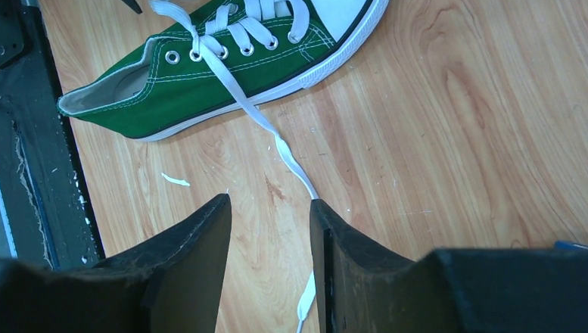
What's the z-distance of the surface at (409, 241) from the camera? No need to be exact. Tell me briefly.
Roughly 0.24 metres.
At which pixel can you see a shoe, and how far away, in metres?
(215, 68), 0.22 metres
